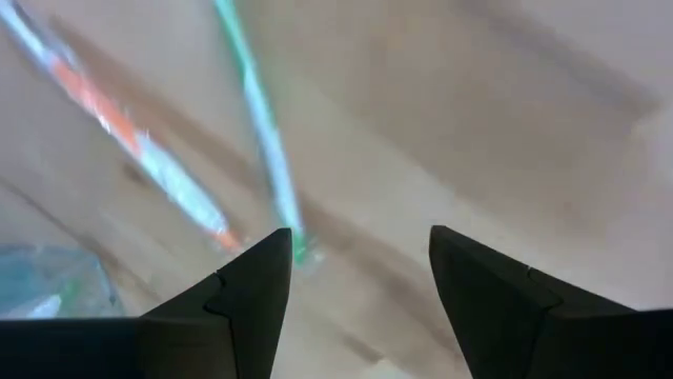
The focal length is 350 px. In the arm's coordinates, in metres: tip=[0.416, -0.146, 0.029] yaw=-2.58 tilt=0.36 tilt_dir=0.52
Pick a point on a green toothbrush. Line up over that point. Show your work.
Green toothbrush: pixel (258, 126)
Spot straight below the gripper: (389, 206)
Gap right in the picture ~ -0.057 m
Gap up in the picture ~ 0.030 m
Picture right, in the arm's axes = (cos(yaw), sin(yaw)) = (cos(-2.58), sin(-2.58)) = (-0.846, -0.533)
Picture up, in the arm's axes = (-sin(yaw), cos(yaw)) = (0.533, -0.846)
Move = gap right * picture right + gap up * picture up = -0.057 * (-0.846, -0.533) + 0.030 * (0.533, -0.846) = (0.064, 0.005) m
New position = tip + move = (0.416, -0.146) + (0.064, 0.005) = (0.480, -0.141) m
Length of the move = sqrt(0.064**2 + 0.005**2) = 0.064 m
Already lined up (within 0.02 m)? 0.064 >= 0.02, so no
